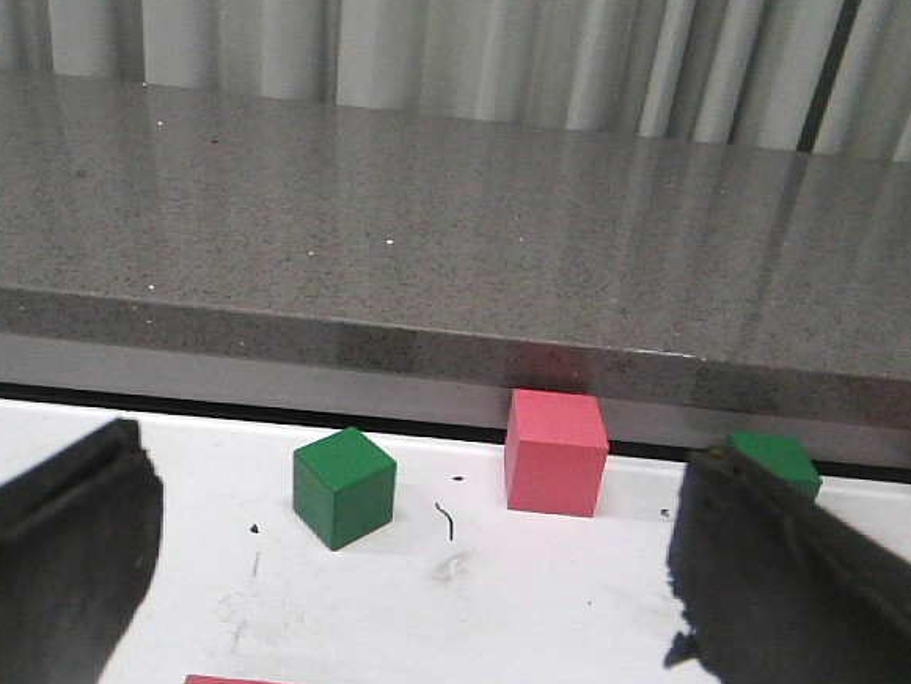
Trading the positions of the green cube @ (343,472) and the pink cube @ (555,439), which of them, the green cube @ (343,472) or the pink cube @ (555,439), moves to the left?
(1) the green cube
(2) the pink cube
2

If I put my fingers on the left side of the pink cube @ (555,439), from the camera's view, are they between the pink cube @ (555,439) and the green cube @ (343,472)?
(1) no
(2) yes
2

